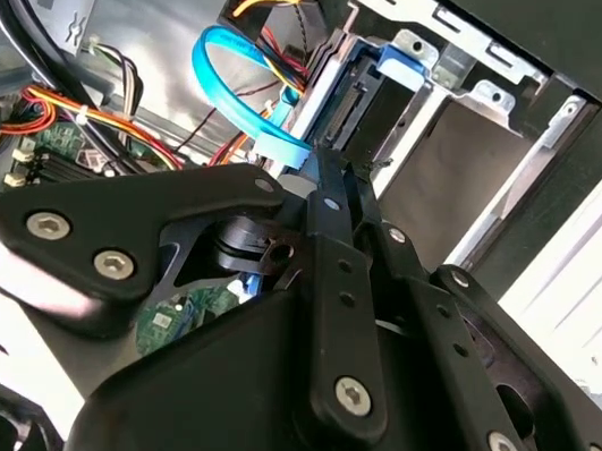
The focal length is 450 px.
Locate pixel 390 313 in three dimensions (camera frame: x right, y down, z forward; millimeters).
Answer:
(20, 20, 103)

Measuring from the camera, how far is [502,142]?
0.204 metres

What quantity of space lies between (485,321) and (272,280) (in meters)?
0.052

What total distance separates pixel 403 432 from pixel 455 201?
186 millimetres

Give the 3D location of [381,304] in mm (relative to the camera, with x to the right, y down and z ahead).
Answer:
(19, 19, 108)

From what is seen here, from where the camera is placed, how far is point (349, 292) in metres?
0.086

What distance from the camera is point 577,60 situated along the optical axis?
0.473 ft

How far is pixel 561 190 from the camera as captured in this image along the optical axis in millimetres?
164

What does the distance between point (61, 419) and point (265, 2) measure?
0.440 feet

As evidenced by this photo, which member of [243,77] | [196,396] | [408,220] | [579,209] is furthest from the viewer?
[243,77]

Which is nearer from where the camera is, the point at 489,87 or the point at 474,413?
the point at 474,413

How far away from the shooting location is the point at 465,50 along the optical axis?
0.482ft

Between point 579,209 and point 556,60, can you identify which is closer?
point 556,60

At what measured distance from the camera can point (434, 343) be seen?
0.083 meters

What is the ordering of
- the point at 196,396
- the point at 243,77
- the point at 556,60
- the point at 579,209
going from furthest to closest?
the point at 243,77
the point at 579,209
the point at 556,60
the point at 196,396

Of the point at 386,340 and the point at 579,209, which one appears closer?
the point at 386,340

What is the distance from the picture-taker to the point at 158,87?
0.311 m

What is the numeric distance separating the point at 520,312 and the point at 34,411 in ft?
1.356

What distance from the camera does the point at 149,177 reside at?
94 mm

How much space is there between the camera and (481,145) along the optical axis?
0.755 feet

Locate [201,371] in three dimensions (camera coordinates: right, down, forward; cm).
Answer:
(-1.5, 2.1, 6.6)

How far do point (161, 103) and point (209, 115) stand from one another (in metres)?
0.034

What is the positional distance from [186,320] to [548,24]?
1.048 feet
